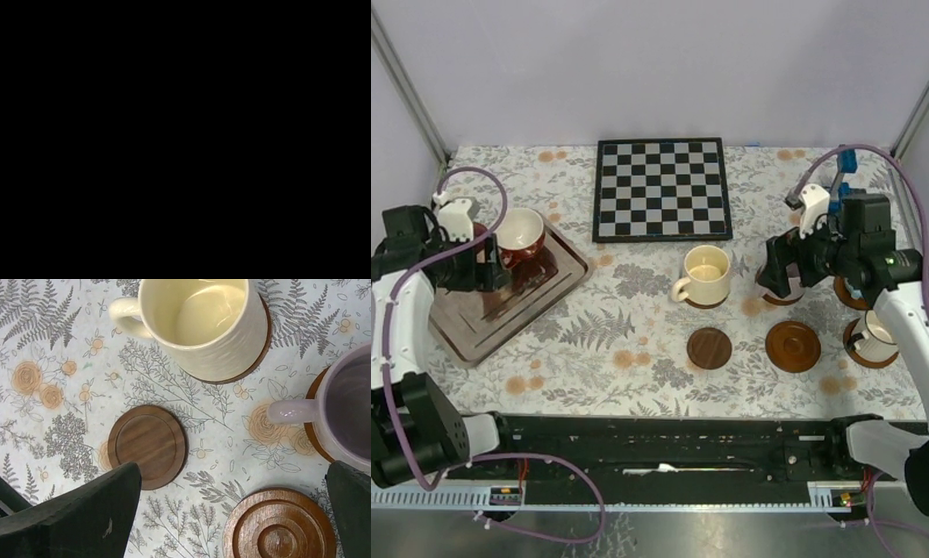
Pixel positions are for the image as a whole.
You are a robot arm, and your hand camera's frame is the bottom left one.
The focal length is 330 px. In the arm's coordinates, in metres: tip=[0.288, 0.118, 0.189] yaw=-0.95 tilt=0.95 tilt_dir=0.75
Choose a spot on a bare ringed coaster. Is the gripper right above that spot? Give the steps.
Bare ringed coaster: at (280, 545)
Going straight down, the gripper lands at: (269, 458)
Gap right in the image: about 0.010 m
Gap up in the image: about -0.084 m
Image right, in the arm's axes = (cos(yaw), sin(yaw)) = (cos(-0.95), sin(-0.95)) = (0.582, -0.813)
Image up, in the arm's axes = (-sin(yaw), cos(yaw)) = (0.813, 0.582)
Move = gap right * image right + gap up * image up = 0.010 * (0.582, -0.813) + (-0.084) * (0.813, 0.582) = (-0.062, -0.057) m
Target = tip + move = (0.288, 0.118) + (-0.062, -0.057) = (0.226, 0.061) m
Distance to move = sqrt((-0.062)^2 + (-0.057)^2) = 0.084 m
Lined up (within 0.02 m)? 0.084 >= 0.02, so no
